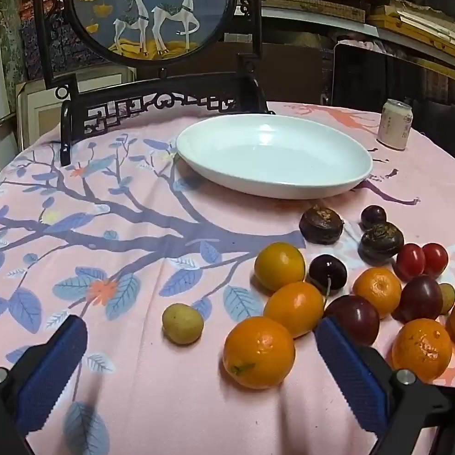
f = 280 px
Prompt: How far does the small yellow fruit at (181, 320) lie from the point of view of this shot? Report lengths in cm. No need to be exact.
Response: 17

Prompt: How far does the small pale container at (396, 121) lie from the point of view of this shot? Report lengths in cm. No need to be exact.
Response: 40

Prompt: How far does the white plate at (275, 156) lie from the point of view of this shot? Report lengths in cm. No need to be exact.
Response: 37

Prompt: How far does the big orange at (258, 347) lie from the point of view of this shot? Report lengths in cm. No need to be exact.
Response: 13

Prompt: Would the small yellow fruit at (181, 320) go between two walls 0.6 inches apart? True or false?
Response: False

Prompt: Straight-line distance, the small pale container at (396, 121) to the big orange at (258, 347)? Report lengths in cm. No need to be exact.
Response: 51

